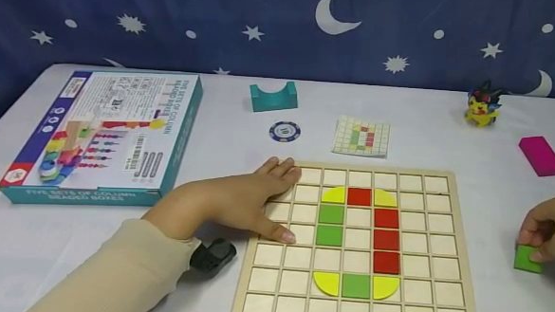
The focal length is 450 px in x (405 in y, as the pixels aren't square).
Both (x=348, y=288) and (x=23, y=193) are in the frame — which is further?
(x=23, y=193)

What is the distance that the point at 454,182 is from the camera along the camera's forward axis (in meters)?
0.51

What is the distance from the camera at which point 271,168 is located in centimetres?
52.4

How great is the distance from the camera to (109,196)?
1.623 ft

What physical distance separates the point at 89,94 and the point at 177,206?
0.29m

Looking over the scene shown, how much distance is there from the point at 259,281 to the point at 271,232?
55 millimetres

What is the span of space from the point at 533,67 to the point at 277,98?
0.36 meters

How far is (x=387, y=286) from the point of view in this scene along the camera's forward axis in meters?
0.42

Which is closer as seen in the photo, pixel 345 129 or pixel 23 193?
pixel 23 193

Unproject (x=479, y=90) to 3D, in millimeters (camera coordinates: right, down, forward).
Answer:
(256, -92, 553)

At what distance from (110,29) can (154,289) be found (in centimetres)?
43.0

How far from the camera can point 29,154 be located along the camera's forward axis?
0.53 meters

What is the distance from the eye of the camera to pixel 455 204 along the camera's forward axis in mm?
489

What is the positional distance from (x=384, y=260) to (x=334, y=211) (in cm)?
8.0

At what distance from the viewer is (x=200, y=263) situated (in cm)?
41.3

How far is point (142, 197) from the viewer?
1.604 ft

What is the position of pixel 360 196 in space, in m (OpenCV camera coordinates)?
(0.094, 0.051, 0.501)

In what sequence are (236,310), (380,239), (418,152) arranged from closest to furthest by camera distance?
1. (236,310)
2. (380,239)
3. (418,152)

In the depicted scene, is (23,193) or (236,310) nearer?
(236,310)

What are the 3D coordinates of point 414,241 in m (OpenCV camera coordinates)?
(0.142, 0.098, 0.456)

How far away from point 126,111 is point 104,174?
110 millimetres

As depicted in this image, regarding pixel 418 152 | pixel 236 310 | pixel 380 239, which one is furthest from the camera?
pixel 418 152

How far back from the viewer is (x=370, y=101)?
24.86 inches
